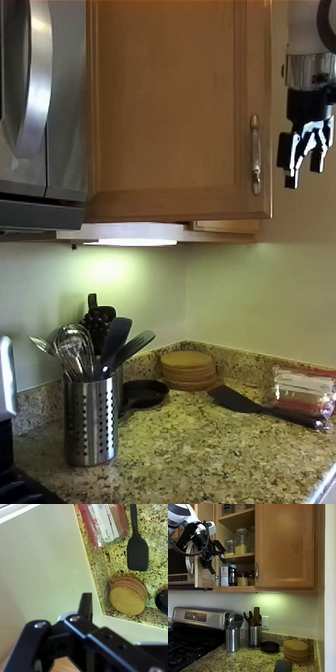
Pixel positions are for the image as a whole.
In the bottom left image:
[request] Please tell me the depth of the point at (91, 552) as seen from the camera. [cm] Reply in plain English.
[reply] 84.1 centimeters.
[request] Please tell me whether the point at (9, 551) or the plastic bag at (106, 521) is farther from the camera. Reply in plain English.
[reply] The plastic bag at (106, 521) sits farther back.
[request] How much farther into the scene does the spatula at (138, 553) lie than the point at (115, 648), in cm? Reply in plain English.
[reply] About 72.3 centimeters further away.
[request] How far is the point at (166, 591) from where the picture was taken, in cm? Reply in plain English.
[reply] Its depth is about 85.3 centimeters.
